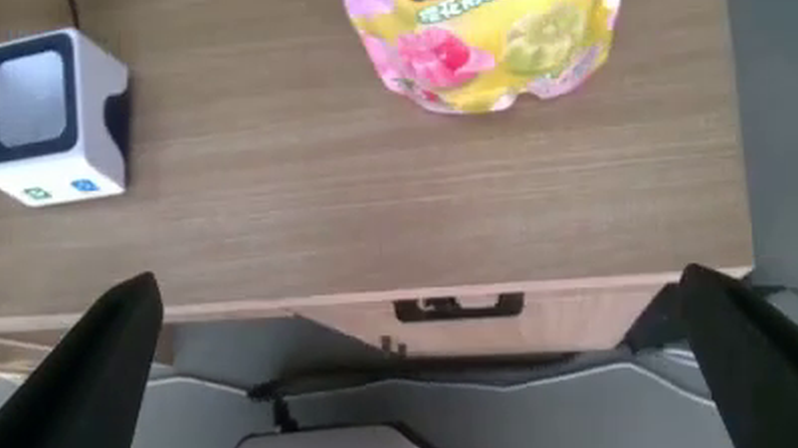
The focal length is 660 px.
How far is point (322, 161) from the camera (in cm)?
49.3
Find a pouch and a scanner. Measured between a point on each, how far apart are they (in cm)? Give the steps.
Pouch: at (497, 25), depth ~ 37.5 cm
Scanner: at (45, 115), depth ~ 49.1 cm
Offset in the image plane ~ 31.5 cm
Depth offset = 49.1 - 37.5 = 11.6 cm
Distance = sqrt(offset in the image plane**2 + depth offset**2) = sqrt(31.5**2 + 11.6**2) = 33.6 cm
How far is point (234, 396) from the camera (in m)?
1.261
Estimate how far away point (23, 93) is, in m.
0.497
